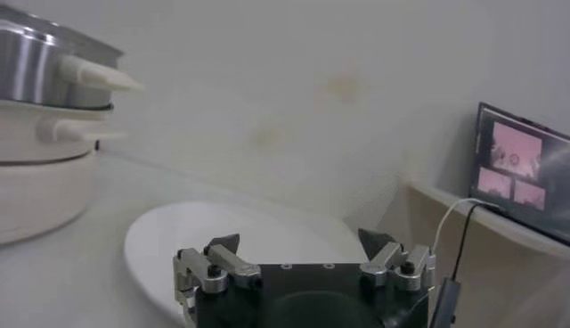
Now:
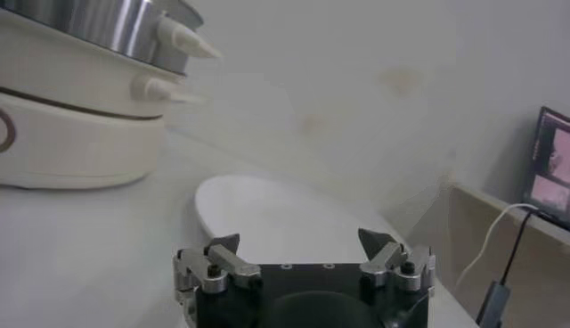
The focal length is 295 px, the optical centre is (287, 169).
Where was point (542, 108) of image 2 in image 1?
[480, 104]
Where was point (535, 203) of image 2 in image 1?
[481, 195]
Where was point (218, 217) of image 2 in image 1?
[155, 253]
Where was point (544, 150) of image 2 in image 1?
[485, 143]
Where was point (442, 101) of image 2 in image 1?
[388, 104]
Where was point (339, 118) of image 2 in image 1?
[291, 130]
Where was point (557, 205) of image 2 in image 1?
[501, 194]
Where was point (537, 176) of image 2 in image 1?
[481, 168]
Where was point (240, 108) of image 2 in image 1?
[189, 128]
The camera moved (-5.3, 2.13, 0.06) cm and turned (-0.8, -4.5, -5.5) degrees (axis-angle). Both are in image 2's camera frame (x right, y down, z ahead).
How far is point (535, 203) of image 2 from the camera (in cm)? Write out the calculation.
Same point in image 1: (481, 195)
Lens distortion: small
Corrected for the turn = (481, 195) rotated by (0.8, 4.5, 5.5) degrees = (512, 213)
Shift in x = 512 - 535 = -23 px
Pixels from centre = 512 - 287 = 225 px
Depth = (focal length · move right - pixels from centre · move ahead) / shift = (295 · (-5.3) - 225 · 0.06) / (-23) = (-1563.5 - 13.5) / (-23) = -1577 / (-23) = 68.6 cm
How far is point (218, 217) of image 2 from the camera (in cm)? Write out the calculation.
Same point in image 1: (155, 253)
Lens distortion: small
Corrected for the turn = (155, 253) rotated by (0.8, 4.5, 5.5) degrees = (175, 234)
Shift in x = 175 - 218 = -43 px
Pixels from centre = 175 - 287 = -112 px
Depth = (focal length · move right - pixels from centre · move ahead) / shift = (295 · (-5.3) - (-112) · 0.06) / (-43) = (-1563.5 - (-6.72)) / (-43) = -1556.78 / (-43) = 36.2 cm
